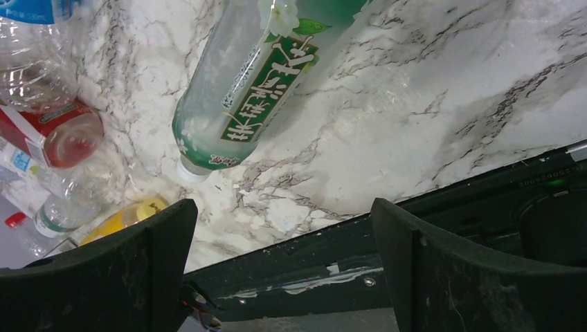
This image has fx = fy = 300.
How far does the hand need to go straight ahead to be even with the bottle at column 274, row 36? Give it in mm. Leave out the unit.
55
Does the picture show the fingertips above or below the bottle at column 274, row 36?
below
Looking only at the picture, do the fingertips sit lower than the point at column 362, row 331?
no
